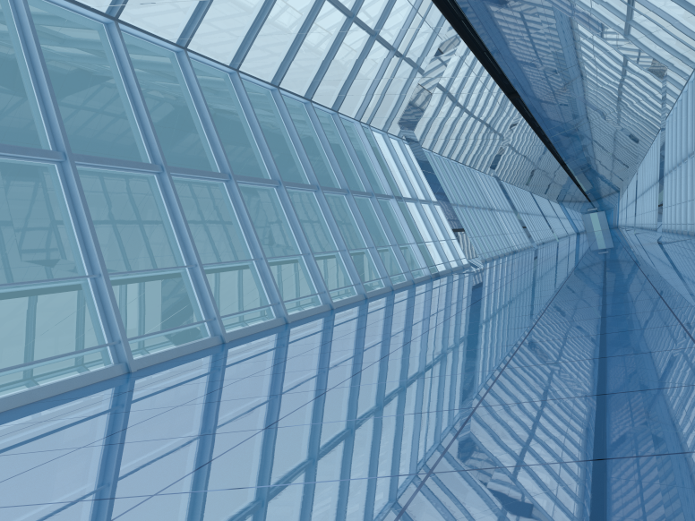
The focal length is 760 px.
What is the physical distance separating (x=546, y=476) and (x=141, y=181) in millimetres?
38145

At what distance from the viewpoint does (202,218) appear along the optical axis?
3582 cm

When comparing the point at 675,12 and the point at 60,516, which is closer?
the point at 60,516

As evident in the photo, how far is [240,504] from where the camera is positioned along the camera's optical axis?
2809 millimetres

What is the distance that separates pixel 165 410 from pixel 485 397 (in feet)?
7.12

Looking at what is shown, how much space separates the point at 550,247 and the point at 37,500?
121 ft

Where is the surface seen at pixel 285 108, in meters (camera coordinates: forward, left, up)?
(16.11, 1.33, 3.09)

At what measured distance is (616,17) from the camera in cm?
1268

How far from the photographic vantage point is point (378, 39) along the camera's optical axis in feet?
36.8

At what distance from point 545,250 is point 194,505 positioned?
32.4 meters

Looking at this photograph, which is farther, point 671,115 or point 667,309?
point 671,115

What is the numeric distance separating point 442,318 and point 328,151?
9989 millimetres

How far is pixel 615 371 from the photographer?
400 cm

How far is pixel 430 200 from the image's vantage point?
21.8 metres

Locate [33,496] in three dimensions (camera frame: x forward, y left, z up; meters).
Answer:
(3.42, 1.22, -0.86)

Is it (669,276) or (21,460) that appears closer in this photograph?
(21,460)

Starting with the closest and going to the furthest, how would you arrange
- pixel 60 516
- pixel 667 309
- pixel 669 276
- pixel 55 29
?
pixel 60 516 < pixel 667 309 < pixel 669 276 < pixel 55 29

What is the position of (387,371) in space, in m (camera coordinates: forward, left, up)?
(5.29, -0.25, -0.65)

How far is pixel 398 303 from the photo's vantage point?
12.3 metres

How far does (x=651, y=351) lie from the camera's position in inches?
173

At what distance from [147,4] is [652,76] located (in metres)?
15.4

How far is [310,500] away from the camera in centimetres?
272

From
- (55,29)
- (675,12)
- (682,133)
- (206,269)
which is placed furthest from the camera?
(55,29)
